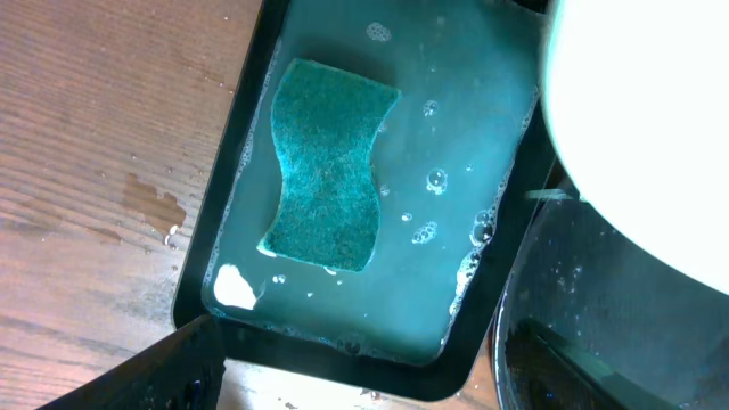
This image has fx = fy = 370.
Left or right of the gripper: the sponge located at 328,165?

left

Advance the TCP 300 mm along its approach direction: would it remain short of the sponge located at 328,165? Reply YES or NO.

NO

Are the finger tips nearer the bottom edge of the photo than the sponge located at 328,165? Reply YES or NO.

YES

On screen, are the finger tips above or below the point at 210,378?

above

